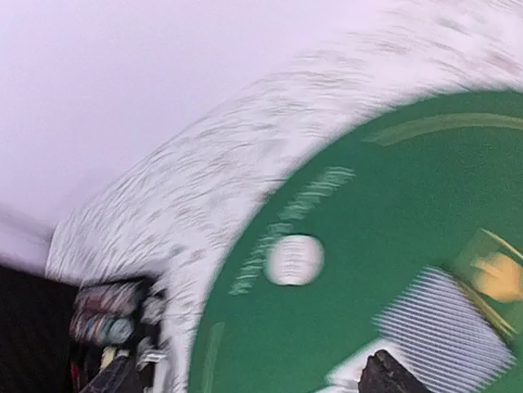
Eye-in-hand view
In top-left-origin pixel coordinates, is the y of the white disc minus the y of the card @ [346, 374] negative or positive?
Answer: negative
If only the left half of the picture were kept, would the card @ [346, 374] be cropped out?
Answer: yes
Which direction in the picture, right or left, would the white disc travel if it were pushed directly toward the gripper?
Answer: left
